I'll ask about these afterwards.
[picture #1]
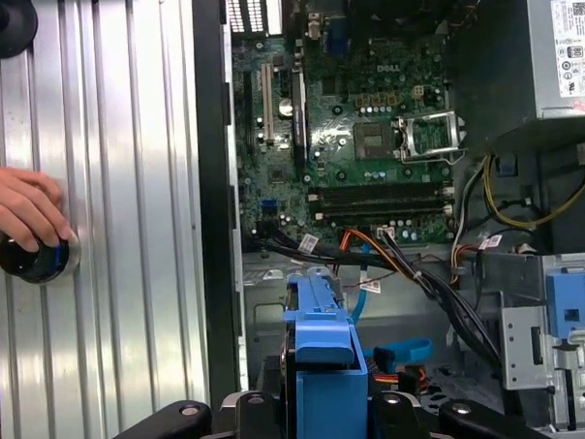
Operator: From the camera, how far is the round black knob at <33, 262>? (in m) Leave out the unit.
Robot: 0.390
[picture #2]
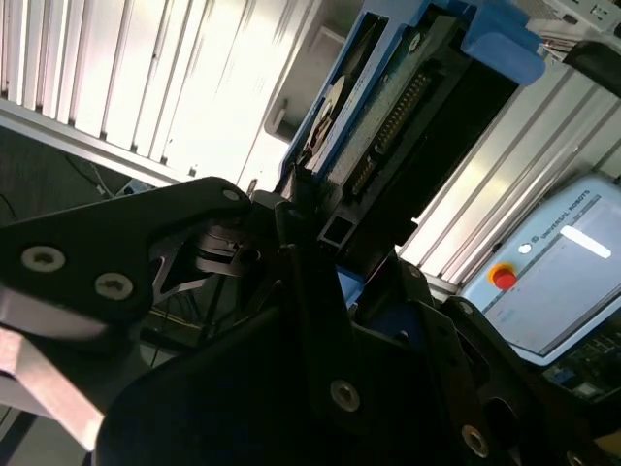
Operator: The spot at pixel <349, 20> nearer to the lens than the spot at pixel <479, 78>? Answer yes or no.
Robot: No
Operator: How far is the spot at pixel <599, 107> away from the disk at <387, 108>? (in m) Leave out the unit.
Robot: 0.501
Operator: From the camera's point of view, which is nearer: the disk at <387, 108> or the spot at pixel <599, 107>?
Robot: disk at <387, 108>
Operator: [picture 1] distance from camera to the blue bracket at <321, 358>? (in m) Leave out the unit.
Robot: 0.116
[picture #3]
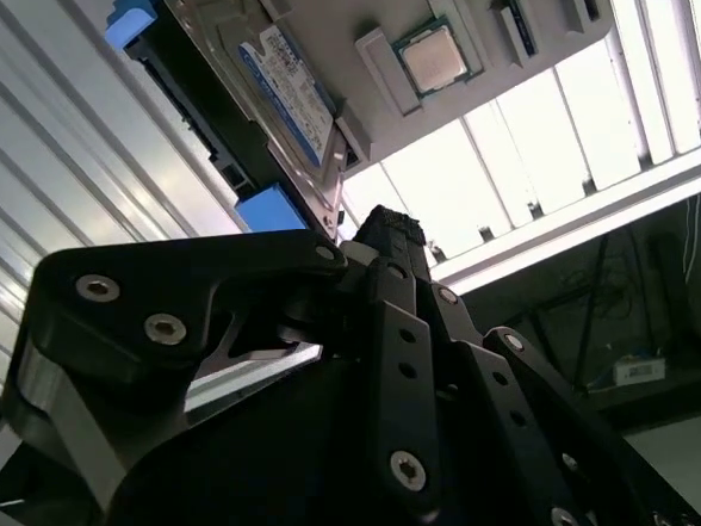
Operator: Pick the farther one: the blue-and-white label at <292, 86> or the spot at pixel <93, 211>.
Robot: spot at pixel <93, 211>
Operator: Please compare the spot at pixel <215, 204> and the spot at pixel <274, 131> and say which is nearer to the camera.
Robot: spot at pixel <274, 131>
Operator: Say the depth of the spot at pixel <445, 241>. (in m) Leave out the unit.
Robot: 0.368
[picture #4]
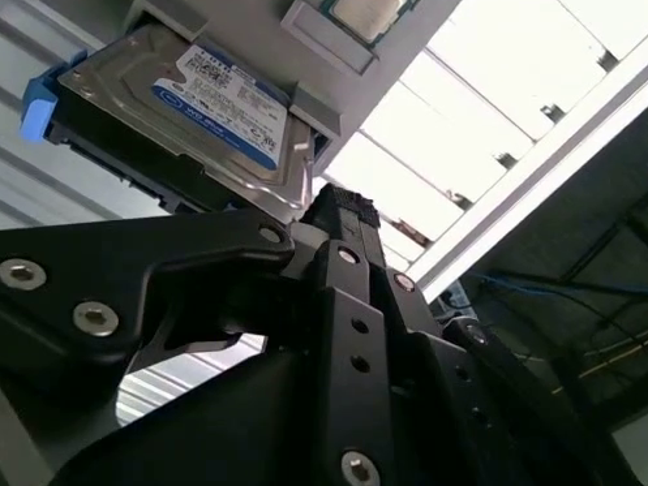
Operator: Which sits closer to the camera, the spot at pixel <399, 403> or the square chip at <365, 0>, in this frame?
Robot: spot at pixel <399, 403>
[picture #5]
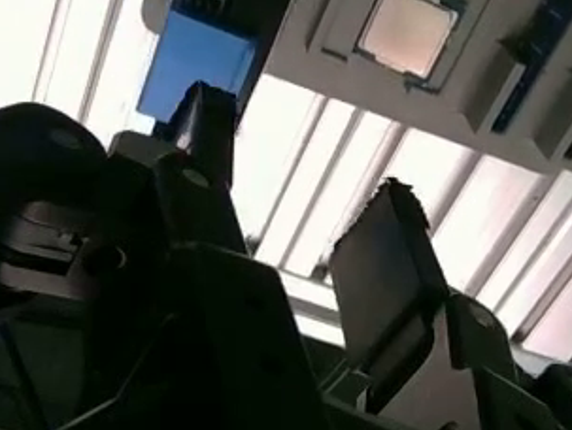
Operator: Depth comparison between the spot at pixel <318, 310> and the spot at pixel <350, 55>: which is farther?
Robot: spot at pixel <318, 310>
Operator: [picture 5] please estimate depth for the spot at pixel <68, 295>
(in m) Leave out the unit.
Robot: 0.102
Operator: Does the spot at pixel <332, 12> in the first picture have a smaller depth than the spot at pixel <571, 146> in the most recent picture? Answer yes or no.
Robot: No
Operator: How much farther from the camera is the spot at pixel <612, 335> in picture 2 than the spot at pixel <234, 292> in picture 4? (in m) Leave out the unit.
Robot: 1.554
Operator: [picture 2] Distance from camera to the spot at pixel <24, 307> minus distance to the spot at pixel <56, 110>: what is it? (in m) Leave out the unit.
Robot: -0.417
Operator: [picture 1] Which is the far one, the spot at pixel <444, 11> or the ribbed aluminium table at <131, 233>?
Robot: ribbed aluminium table at <131, 233>
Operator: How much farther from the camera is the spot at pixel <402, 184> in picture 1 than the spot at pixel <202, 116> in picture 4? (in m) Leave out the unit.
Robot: 0.216
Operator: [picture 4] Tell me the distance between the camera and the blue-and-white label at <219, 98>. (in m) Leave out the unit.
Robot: 0.236
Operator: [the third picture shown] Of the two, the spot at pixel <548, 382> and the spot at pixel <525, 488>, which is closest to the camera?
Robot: spot at pixel <525, 488>
